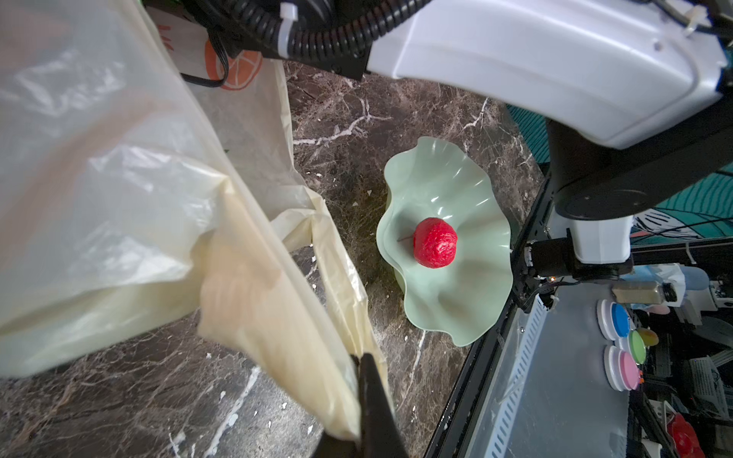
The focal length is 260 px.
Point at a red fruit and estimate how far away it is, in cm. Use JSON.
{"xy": [433, 237], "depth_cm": 29.4}
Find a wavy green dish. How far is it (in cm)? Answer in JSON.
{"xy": [439, 185], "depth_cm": 36.0}
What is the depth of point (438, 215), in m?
0.371
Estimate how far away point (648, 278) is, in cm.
64.6
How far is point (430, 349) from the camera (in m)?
0.327
